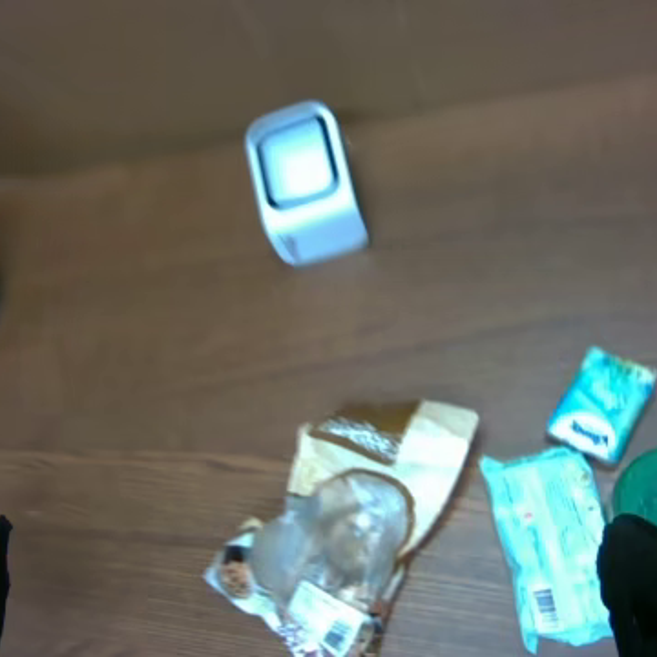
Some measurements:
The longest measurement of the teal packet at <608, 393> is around 7.2 centimeters.
